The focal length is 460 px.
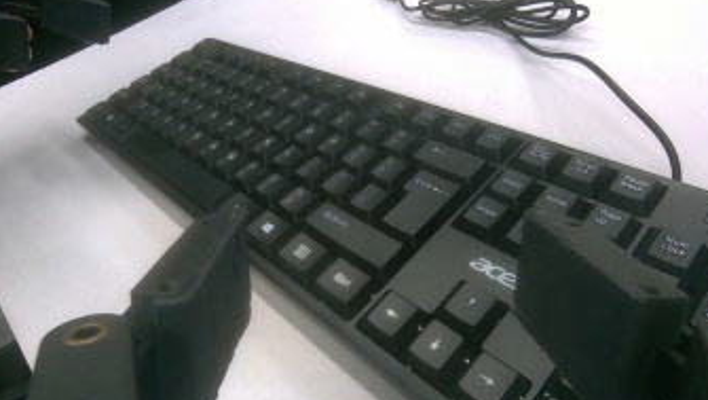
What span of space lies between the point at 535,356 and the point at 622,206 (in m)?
0.072

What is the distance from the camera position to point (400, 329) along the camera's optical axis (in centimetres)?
15.5

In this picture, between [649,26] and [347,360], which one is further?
[649,26]

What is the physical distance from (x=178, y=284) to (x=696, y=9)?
1.216ft

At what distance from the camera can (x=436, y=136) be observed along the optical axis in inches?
8.96

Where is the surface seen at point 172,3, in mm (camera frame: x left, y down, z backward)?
(231, -250, -579)

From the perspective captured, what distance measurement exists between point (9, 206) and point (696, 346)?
0.356 metres

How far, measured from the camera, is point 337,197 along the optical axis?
208mm

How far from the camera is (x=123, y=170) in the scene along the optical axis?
0.975 feet

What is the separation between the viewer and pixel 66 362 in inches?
2.32

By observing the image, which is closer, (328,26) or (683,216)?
(683,216)

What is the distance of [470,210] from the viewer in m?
0.185

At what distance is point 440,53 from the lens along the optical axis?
328 millimetres

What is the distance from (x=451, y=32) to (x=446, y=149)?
170 mm

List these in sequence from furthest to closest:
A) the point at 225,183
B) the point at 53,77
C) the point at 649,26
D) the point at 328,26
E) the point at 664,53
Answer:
the point at 53,77 → the point at 328,26 → the point at 649,26 → the point at 664,53 → the point at 225,183

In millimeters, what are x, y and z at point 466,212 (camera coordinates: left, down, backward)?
(-45, 5, -184)

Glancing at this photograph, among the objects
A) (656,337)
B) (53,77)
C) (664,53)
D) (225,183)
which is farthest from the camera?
(53,77)

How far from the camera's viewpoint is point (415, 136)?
0.225 metres

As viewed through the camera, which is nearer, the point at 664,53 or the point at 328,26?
the point at 664,53

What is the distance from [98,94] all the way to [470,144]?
333mm

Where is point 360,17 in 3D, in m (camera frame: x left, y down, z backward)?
(-0.005, -0.158, -0.401)

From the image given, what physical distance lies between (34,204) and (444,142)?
26.0 centimetres

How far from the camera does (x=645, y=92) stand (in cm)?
25.4
